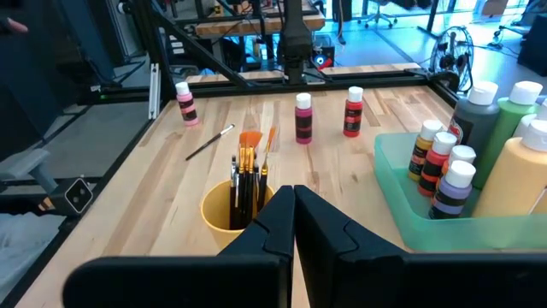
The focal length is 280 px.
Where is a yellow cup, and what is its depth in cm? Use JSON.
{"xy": [215, 202], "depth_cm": 32.2}
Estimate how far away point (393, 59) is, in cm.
318.4
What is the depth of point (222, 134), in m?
0.617
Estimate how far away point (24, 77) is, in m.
2.231
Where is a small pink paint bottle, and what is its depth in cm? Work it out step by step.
Location: (185, 97)
Opposite edges: (180, 82), (193, 125)
Apparent size = sqrt((193 - 180)^2 + (125 - 82)^2) = 45 px
Actual size: about 10.0 cm
Distance from the camera = focal length * actual size / apparent size = 280 * 10.0 / 45 = 62.2 cm
